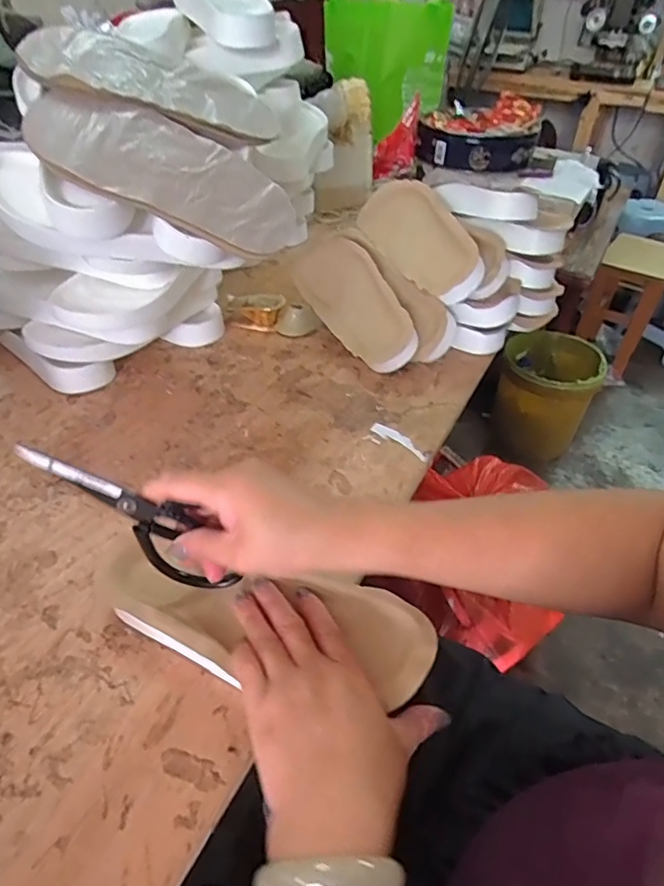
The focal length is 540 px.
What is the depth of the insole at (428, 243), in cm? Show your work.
Opposite edges: (375, 191), (474, 290)
Physical size ≈ 18.1 cm
Apparent size = √((474 − 375)² + (290 − 191)²) = 140 px
Depth = focal length × physical size ÷ apparent size = 540 × 18.1 ÷ 140 = 69.8 cm
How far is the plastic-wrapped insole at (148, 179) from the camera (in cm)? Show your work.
Opposite edges: (28, 109), (299, 232)
Physical size ≈ 27.3 cm
Apparent size = √((299 − 28)² + (232 − 109)²) = 298 px
Depth = focal length × physical size ÷ apparent size = 540 × 27.3 ÷ 298 = 49.5 cm
